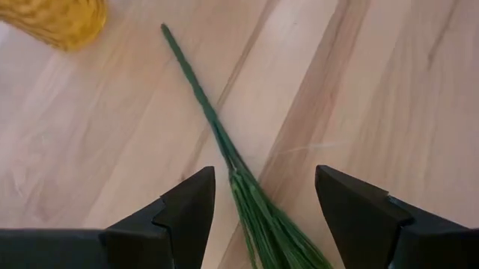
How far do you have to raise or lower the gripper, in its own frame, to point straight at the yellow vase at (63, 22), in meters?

up 0.074

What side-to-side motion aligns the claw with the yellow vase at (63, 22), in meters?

left 0.132

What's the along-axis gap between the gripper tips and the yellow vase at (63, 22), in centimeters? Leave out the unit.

8.5

